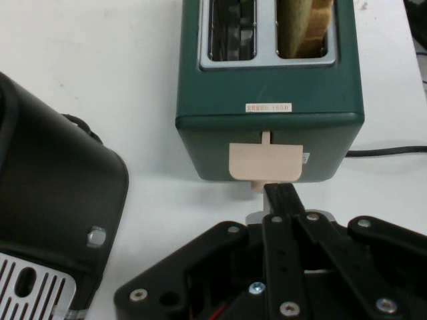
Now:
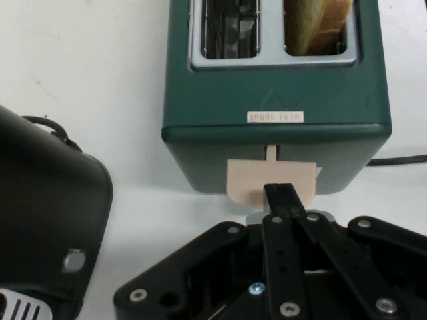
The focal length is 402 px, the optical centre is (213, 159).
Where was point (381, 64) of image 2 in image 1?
[355, 65]
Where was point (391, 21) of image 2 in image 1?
[377, 30]
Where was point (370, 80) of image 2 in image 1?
[346, 78]
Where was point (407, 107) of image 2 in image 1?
[390, 106]
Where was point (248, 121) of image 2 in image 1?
[246, 111]
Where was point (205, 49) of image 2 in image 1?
[211, 54]
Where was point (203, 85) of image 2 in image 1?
[209, 82]
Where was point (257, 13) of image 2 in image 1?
[254, 23]
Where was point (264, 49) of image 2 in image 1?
[260, 53]
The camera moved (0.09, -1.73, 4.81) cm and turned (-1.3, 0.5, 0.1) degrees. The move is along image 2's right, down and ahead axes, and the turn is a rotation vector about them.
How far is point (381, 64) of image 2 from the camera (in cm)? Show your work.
In image 1: (355, 65)
Lens distortion: small
Without the rotation = (355, 65) rotated by (1.3, -0.5, -0.1) degrees = (352, 55)
Parallax in x = 352 − 381 = -29 px
Pixels from centre = 352 − 213 = 139 px
Depth = (focal length × move right − pixels from centre × move ahead) ÷ parallax = (402 × 0.09 − 139 × 4.81) ÷ (-29) = (36.18 − 668.59) ÷ (-29) = -632.41 ÷ (-29) = 21.8 cm
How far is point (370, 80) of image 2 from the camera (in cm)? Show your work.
In image 1: (346, 78)
Lens distortion: small
Without the rotation = (346, 78) rotated by (1.3, -0.5, -0.1) degrees = (343, 68)
Parallax in x = 343 − 370 = -27 px
Pixels from centre = 343 − 213 = 130 px
Depth = (focal length × move right − pixels from centre × move ahead) ÷ parallax = (402 × 0.09 − 130 × 4.81) ÷ (-27) = (36.18 − 625.3) ÷ (-27) = -589.12 ÷ (-27) = 21.8 cm
